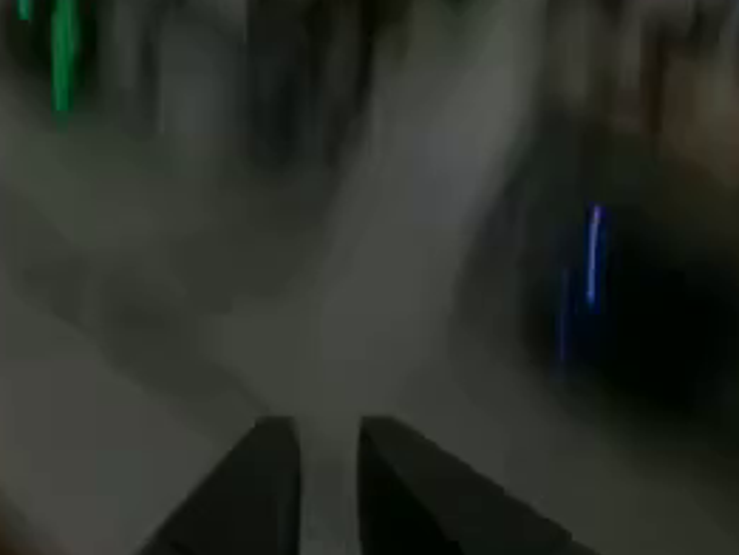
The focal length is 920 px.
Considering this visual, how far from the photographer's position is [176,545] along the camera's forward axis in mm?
72

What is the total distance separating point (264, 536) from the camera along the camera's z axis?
0.246 feet

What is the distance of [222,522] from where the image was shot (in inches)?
3.07

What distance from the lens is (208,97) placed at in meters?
2.99

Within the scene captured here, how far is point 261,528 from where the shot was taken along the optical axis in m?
0.08
